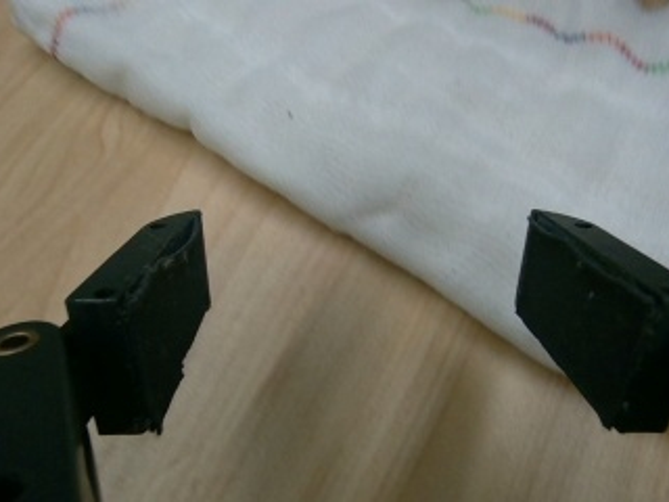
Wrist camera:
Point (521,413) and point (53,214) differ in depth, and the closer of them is point (521,413).
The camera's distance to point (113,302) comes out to 67 millimeters.
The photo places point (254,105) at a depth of 159 millimeters.
